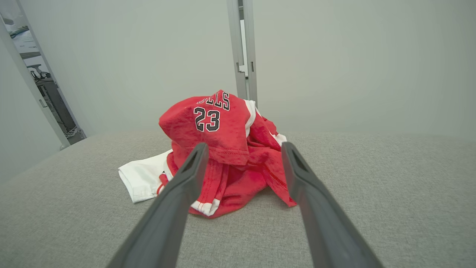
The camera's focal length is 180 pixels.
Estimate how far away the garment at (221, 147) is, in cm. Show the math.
True span: about 15.6 cm
Edge pixels: (213, 94), (231, 211)
Span in pixels = sqrt((231 - 213)^2 + (211 - 94)^2) = 118 px
Depth = focal length * true span / span in pixels = 180 * 15.6 / 118 = 23.8 cm
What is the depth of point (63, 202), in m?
0.30
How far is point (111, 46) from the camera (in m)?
0.76
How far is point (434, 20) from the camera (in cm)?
48.1
